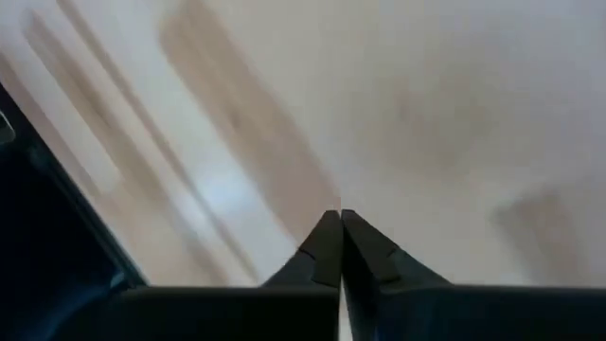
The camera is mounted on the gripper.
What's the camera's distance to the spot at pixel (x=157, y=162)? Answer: 18.9 centimetres
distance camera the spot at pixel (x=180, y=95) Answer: 16.4 centimetres
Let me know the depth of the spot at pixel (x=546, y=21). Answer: 9.6 centimetres
